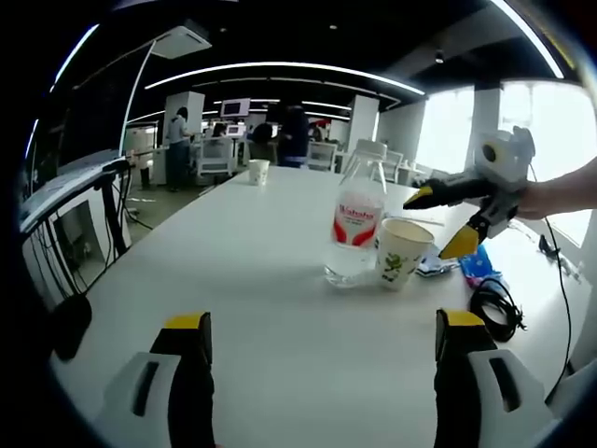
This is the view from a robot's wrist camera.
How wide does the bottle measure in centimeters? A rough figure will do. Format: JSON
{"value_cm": 5}
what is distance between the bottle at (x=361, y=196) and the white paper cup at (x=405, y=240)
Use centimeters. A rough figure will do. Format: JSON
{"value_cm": 8}
